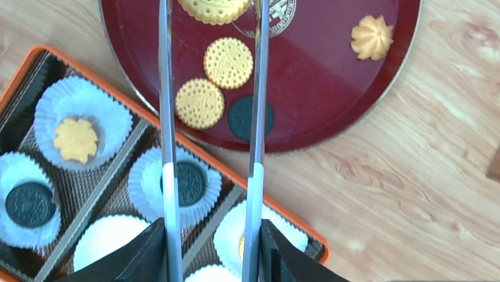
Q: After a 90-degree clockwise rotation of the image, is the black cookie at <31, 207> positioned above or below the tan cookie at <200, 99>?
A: above
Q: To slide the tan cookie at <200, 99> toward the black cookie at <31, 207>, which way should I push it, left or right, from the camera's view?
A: left
